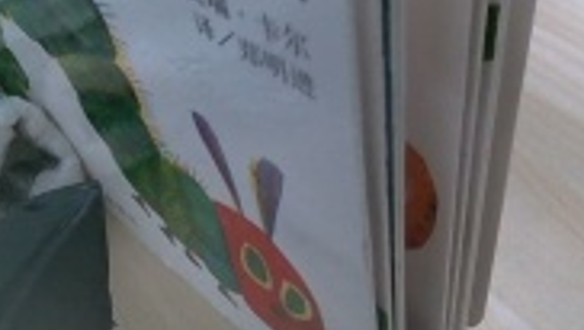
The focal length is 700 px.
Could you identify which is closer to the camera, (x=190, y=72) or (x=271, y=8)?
(x=271, y=8)

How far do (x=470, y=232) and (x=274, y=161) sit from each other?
40mm

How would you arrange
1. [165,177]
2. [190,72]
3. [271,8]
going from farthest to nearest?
[165,177] → [190,72] → [271,8]

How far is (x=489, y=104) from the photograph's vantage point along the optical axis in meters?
0.095

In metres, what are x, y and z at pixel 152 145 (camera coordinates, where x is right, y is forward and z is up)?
(-0.026, 0.130, 0.004)

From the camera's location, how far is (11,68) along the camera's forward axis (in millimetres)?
176

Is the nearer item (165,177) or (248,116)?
(248,116)

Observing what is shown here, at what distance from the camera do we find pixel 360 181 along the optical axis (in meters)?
0.081

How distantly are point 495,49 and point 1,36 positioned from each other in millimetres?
120

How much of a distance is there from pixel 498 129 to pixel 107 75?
6.7 cm

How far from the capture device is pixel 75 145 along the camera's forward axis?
17.9cm

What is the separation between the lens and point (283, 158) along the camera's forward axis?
0.091 metres

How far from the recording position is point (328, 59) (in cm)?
7.0

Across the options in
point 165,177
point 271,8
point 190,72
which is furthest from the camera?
point 165,177

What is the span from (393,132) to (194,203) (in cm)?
6.4

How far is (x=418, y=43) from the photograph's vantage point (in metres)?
0.086

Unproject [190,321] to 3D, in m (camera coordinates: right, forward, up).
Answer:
(-0.025, 0.176, -0.040)

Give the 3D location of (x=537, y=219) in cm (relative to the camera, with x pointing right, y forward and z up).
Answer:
(6.4, 18.0, -1.4)

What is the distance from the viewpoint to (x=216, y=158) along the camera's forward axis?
0.110 m

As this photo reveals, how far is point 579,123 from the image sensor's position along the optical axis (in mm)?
199

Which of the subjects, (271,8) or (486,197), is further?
(486,197)

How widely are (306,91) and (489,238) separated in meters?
0.065

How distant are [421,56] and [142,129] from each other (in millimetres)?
61
